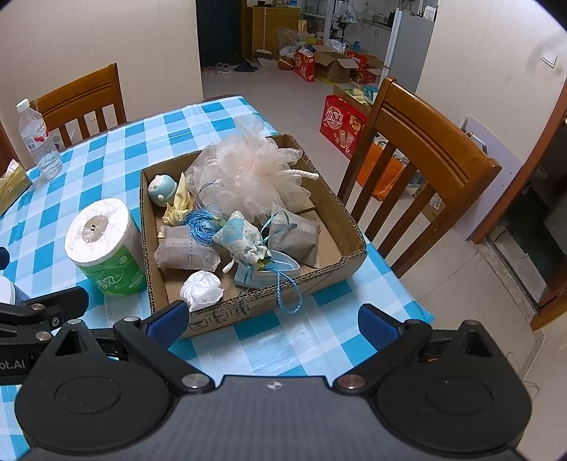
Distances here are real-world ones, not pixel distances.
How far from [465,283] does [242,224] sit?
1480 mm

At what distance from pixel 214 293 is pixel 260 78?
10.295 ft

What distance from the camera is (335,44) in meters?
2.772

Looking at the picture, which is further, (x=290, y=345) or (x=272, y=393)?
(x=290, y=345)

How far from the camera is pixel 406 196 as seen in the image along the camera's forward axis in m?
1.579

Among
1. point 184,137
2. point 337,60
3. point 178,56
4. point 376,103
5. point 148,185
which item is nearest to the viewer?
point 148,185

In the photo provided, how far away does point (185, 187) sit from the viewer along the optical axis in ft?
1.183

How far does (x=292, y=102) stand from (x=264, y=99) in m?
0.267

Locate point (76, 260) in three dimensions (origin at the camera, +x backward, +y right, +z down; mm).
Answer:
(-244, -232, 19)

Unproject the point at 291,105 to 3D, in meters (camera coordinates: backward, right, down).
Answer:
(-2.246, 0.155, -1.301)

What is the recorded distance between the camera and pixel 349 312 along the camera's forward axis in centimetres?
33.3

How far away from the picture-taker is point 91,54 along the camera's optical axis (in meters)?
1.184

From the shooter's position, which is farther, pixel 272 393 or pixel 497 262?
pixel 497 262

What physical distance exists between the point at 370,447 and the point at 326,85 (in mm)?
3268

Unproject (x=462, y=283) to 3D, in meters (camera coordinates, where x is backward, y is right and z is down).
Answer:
(-1.222, 1.076, 0.223)

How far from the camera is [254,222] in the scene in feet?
1.115

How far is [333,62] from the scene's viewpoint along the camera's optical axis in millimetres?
2485

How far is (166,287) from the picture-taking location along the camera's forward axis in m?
0.325

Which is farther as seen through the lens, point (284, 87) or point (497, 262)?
point (284, 87)

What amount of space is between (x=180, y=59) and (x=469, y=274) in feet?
8.319

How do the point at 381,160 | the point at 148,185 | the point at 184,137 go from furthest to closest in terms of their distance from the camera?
the point at 381,160
the point at 184,137
the point at 148,185

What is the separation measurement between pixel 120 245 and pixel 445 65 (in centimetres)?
179.3

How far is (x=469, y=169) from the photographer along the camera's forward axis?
420mm
